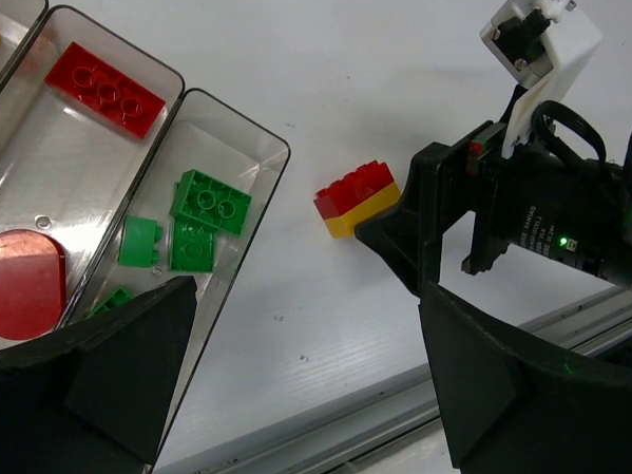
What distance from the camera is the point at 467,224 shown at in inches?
17.18

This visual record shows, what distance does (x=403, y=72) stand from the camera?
16.07 inches

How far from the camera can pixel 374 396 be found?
380mm

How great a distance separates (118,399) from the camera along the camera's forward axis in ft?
0.31

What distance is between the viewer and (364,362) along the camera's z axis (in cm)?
37.3

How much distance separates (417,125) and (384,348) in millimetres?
220

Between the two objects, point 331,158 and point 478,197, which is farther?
point 331,158

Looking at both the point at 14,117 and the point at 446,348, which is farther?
the point at 14,117

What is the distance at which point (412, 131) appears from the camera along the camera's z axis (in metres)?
0.41

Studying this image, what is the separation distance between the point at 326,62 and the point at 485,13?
0.23 metres

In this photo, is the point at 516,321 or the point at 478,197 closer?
the point at 478,197

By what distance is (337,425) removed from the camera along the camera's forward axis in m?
0.36

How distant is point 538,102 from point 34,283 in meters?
0.29

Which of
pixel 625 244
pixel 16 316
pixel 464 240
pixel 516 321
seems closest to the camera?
pixel 625 244

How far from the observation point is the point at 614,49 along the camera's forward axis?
1.898ft

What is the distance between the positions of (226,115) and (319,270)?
14.9cm

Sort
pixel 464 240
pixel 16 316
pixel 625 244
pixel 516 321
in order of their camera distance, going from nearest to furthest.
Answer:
pixel 625 244 < pixel 16 316 < pixel 464 240 < pixel 516 321

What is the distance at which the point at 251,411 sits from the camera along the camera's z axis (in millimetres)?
325

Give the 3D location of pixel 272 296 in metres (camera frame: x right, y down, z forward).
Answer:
(-0.035, 0.048, 0.337)

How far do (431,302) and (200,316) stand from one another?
220 mm

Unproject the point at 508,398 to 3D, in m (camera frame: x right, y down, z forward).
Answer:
(0.036, 0.031, 0.077)

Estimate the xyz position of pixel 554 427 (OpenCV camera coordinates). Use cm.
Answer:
(3.6, 2.9, 6.2)

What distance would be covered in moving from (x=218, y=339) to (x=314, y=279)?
93 millimetres
